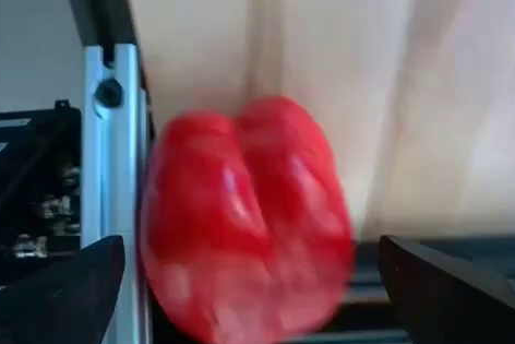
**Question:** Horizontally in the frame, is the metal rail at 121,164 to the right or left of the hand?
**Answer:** left

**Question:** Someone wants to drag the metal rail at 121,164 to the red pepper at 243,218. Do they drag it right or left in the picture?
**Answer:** right

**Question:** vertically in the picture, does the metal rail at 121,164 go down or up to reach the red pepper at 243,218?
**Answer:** down

